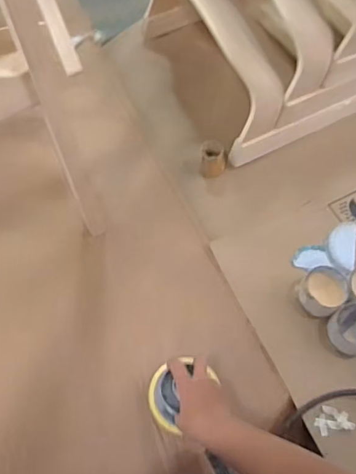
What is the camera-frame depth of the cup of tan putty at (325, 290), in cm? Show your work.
Edge pixels: (296, 291), (348, 291)
True span across the view ≈ 9.6 cm
Span in pixels = 348 - 296 = 52 px
Focal length ≈ 470 px
Depth = focal length × true span / span in pixels = 470 × 9.6 / 52 = 86.8 cm
